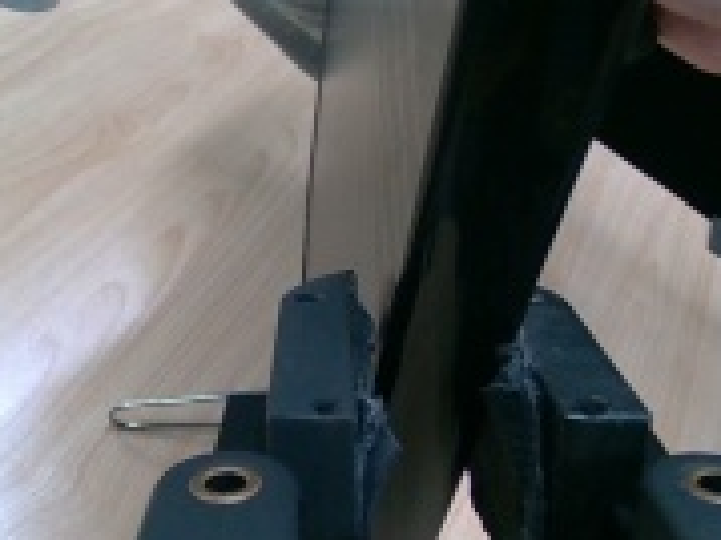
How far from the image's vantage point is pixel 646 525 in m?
0.07

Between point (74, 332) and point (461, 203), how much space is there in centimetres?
29.2

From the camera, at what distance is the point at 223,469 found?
74 millimetres

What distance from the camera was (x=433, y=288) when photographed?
87 millimetres

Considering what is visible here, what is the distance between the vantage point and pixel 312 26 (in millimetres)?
389

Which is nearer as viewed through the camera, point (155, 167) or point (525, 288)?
point (525, 288)

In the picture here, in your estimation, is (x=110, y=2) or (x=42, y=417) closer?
(x=42, y=417)

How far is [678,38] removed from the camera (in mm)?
441

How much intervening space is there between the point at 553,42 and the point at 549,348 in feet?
0.11

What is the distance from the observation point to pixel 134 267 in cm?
37.9

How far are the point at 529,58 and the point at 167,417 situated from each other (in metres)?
0.29

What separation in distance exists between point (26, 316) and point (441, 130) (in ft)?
0.97

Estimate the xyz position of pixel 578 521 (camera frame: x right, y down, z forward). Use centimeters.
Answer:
(2.0, 2.3, 8.0)

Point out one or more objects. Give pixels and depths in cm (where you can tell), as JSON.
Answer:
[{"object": "thin panel", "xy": [424, 114]}, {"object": "small paper clip", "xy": [163, 413], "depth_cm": 33.6}]

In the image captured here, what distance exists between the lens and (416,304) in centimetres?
8.8

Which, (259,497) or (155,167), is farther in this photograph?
(155,167)

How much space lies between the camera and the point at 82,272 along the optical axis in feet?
1.20

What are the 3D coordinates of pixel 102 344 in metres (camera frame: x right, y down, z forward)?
(-0.103, 0.030, 0.345)
